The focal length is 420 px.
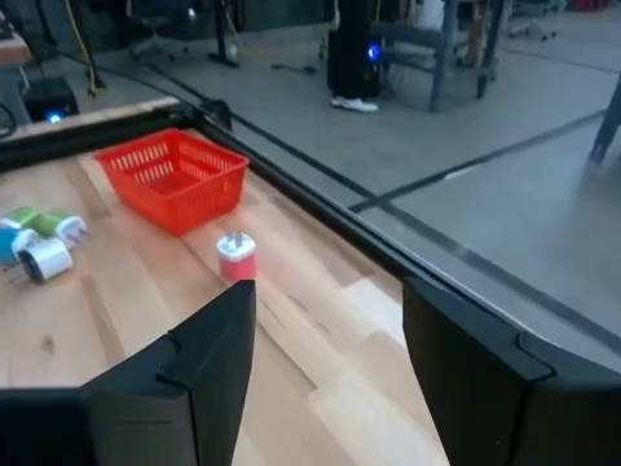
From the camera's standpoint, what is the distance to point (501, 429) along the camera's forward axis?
0.216 feet

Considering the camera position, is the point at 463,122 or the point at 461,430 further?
the point at 463,122

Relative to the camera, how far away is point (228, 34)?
4.683 meters

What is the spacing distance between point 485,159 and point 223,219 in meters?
2.397

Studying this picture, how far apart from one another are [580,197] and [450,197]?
25.88 inches

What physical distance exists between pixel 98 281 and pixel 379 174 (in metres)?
2.128

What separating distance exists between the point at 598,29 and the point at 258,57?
434.6cm

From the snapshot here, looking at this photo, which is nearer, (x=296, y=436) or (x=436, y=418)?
(x=436, y=418)

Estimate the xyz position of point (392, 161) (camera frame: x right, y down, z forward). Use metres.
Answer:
(0.484, -0.426, 2.517)

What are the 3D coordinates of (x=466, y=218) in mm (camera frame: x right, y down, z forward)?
(740, -71, 2031)

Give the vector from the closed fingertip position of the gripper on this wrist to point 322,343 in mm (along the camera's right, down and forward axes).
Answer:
(2, 67, 216)

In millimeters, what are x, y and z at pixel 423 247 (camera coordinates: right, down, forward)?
(486, 64, 1837)

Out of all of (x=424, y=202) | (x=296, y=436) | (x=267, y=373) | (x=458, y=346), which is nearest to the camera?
(x=458, y=346)

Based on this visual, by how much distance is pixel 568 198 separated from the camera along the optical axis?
217.7 centimetres

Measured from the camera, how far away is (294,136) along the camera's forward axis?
2.837m

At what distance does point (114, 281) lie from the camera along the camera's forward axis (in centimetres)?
38.1

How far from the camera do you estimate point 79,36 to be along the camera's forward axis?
11.130ft

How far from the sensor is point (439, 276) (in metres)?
0.368

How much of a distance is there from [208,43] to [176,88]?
5.213 feet

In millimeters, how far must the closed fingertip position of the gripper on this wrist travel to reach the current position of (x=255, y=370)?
217

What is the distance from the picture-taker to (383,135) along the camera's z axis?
2853mm

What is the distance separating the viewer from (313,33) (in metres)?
5.377

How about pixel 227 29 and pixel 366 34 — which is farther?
pixel 227 29

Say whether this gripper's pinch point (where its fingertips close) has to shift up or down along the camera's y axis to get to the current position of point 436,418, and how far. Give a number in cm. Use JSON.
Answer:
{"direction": "down", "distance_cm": 2.1}

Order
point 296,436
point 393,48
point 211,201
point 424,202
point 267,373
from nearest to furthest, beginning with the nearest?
1. point 296,436
2. point 267,373
3. point 211,201
4. point 424,202
5. point 393,48

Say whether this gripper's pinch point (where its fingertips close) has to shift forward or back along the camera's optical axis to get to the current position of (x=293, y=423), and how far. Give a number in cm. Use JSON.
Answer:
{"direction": "forward", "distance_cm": 16.2}

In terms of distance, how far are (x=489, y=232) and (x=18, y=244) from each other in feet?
6.195
